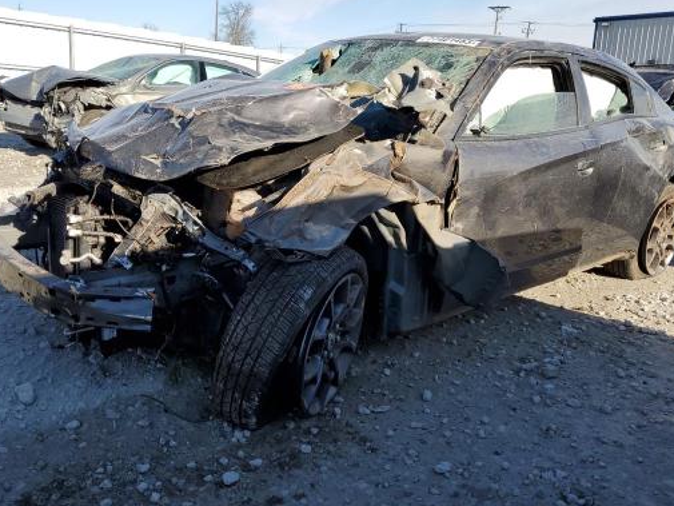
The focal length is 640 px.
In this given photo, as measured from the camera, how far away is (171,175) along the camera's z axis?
9.11 ft

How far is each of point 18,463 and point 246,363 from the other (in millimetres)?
969

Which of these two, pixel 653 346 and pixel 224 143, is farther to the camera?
pixel 653 346

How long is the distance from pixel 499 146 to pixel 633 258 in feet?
7.42

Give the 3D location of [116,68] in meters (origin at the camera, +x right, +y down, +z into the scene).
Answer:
(-3.44, -2.87, 9.88)

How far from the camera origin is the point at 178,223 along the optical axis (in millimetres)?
2798

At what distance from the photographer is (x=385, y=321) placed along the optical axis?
3.26 meters

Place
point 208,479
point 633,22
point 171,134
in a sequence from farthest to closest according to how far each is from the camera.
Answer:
point 633,22
point 171,134
point 208,479

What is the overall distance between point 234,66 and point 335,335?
27.7 ft

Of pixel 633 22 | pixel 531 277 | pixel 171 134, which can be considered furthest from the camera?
pixel 633 22

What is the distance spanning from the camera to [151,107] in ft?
11.0

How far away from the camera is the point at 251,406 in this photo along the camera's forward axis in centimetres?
271

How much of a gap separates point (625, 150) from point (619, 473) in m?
2.44

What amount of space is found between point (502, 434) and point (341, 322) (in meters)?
0.90

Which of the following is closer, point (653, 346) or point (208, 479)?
point (208, 479)

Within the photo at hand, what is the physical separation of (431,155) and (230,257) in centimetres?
116

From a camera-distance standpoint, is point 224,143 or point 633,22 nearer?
point 224,143

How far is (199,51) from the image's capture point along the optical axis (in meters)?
22.0

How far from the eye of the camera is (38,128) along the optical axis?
9182 millimetres

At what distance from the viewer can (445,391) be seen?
11.0 feet

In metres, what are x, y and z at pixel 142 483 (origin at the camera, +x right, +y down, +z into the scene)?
(-0.74, 0.88, 2.46)

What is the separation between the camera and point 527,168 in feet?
11.9

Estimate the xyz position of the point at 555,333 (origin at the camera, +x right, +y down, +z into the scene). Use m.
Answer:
(1.42, 0.52, 4.21)
